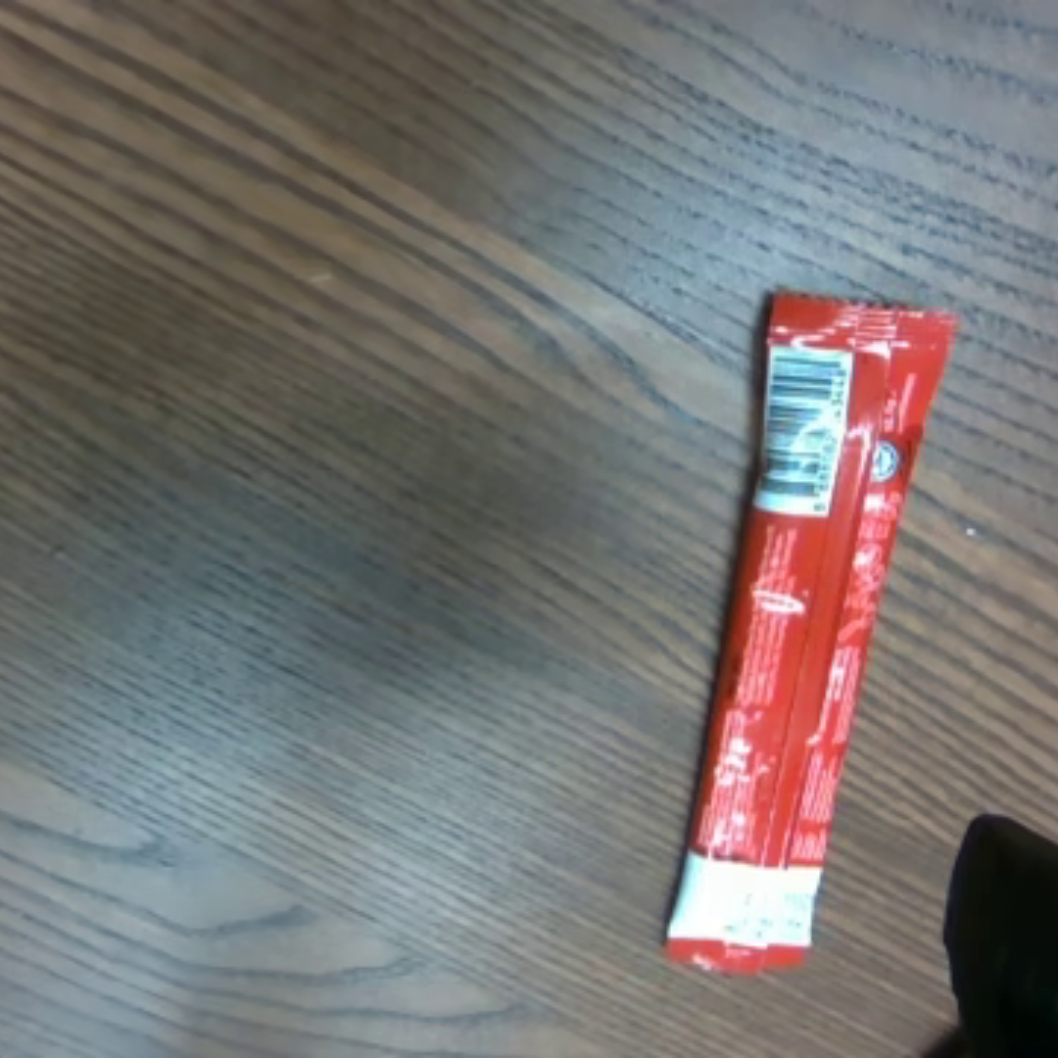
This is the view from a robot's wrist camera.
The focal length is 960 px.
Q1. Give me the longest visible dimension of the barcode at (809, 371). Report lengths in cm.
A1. I'd guess 3.2 centimetres.

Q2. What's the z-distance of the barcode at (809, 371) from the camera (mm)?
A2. I'd estimate 187 millimetres.

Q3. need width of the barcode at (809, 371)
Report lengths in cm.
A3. I'd put it at 1.5 centimetres.

